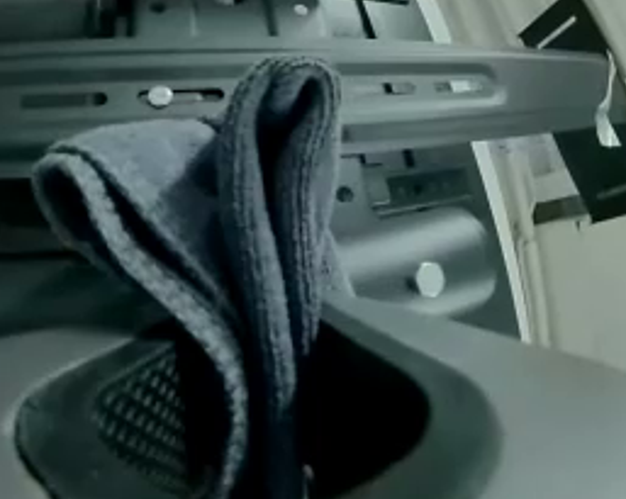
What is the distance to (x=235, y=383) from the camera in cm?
8.6

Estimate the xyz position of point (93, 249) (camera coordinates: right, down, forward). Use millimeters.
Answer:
(-54, 3, 85)

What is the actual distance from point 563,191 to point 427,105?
4.715 feet

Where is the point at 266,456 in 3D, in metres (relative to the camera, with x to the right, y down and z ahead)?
(-0.010, 0.054, 0.097)

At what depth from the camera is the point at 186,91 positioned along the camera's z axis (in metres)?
0.167

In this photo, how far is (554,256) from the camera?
4.307 feet

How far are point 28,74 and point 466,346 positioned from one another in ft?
0.689

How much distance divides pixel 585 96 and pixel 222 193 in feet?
1.134

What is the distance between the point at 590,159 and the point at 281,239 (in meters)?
0.454

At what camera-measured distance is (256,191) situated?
0.082 m

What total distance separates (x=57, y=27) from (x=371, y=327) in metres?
0.269

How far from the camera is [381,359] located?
81 millimetres

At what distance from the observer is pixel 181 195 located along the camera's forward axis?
3.57 inches

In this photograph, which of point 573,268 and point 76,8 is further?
point 573,268

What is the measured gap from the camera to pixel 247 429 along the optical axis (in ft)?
0.303

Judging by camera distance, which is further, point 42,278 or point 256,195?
point 42,278

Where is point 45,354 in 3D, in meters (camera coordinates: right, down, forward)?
(-0.050, 0.024, 0.065)

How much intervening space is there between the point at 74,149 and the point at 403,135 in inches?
7.01

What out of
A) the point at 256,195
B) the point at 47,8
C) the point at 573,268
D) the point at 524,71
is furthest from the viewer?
the point at 573,268

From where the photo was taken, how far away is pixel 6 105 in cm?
13.5

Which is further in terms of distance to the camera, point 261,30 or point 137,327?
point 261,30

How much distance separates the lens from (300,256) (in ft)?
0.296

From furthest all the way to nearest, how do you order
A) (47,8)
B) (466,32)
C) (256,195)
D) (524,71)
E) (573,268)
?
(466,32)
(573,268)
(524,71)
(47,8)
(256,195)
